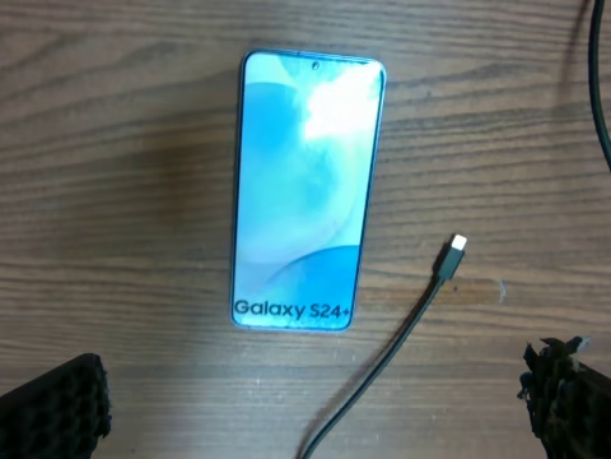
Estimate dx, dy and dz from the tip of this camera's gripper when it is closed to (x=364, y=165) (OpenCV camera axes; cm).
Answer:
(3.4, -7.0, 13.5)

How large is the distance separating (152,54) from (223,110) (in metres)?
0.04

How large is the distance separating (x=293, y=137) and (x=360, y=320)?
4.88 inches

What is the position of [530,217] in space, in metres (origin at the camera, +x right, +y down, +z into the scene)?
(0.140, -0.008, 0.256)

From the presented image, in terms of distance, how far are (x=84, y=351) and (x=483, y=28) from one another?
30.0 cm

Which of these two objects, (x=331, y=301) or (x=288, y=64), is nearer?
(x=288, y=64)

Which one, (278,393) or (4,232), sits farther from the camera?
(278,393)

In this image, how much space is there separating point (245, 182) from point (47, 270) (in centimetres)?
12.8

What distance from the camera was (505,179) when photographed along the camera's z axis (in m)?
0.25

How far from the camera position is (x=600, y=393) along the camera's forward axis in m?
0.07

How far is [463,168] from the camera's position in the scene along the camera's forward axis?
24.4 centimetres

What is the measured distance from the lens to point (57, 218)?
0.23 metres

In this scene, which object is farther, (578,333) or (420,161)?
(578,333)

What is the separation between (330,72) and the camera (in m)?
0.21

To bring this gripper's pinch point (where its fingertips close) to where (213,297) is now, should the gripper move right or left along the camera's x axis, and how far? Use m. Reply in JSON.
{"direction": "left", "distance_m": 0.056}

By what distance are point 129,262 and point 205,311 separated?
0.05 meters

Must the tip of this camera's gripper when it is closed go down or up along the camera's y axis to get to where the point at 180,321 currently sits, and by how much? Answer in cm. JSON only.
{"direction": "down", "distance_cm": 2.3}

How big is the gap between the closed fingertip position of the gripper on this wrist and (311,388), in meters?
0.20

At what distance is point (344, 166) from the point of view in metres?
0.23

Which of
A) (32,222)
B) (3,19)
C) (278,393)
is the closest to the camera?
(3,19)

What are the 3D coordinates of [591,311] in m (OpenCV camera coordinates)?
(0.195, 0.056, 0.279)

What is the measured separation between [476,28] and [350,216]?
12.2 centimetres

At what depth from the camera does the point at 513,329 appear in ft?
0.91

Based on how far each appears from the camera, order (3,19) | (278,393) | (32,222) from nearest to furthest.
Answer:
(3,19), (32,222), (278,393)

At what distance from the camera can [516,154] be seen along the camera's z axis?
24.4 centimetres

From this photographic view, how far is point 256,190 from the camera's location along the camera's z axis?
9.01 inches

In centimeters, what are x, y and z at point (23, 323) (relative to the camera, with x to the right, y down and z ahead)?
(-17.0, 5.6, 24.7)
